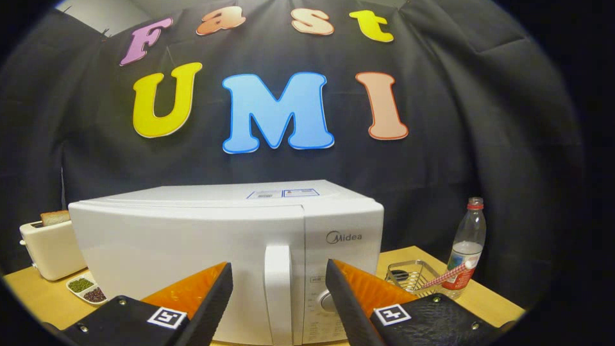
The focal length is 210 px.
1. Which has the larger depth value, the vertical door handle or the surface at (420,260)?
The farther one is the surface at (420,260).
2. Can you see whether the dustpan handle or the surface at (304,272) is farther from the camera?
I don't see any dustpan handle in this image.
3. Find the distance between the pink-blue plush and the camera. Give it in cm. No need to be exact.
I don't see a pink-blue plush.
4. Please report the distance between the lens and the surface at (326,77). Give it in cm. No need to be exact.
65 centimetres.
